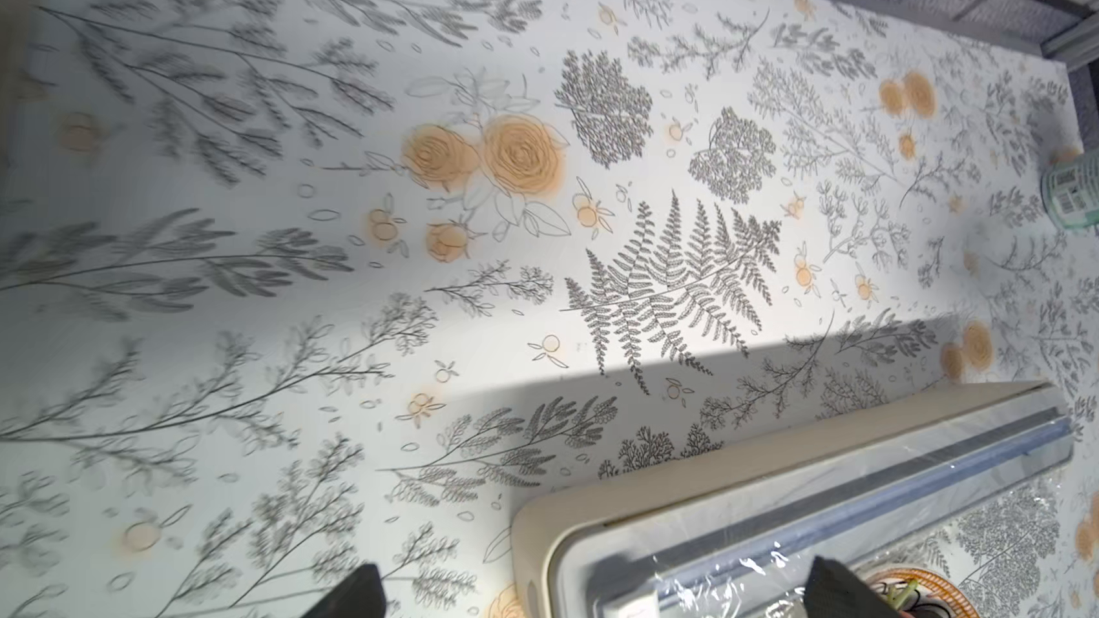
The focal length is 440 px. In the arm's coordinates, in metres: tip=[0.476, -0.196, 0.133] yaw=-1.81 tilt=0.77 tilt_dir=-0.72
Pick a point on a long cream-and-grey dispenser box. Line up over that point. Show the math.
Long cream-and-grey dispenser box: pixel (632, 550)
Going straight down, the gripper lands at: (493, 502)
Error right in the image ≈ 0.036 m
Error up in the image ≈ -0.009 m
Image right, in the arm's axes = (cos(yaw), sin(yaw)) = (cos(-1.81), sin(-1.81)) = (-0.237, -0.972)
Image up, in the arm's axes = (-sin(yaw), cos(yaw)) = (0.972, -0.237)
Move = error right × image right + error up × image up = 0.036 × (-0.237, -0.972) + (-0.009) × (0.972, -0.237) = (-0.017, -0.033) m
Target = tip + move = (0.476, -0.196) + (-0.017, -0.033) = (0.459, -0.229) m
Length of the move = √((-0.017)² + (-0.033)²) = 0.037 m
Lined up before moving (within 0.02 m)? 0.037 ≥ 0.02, so no
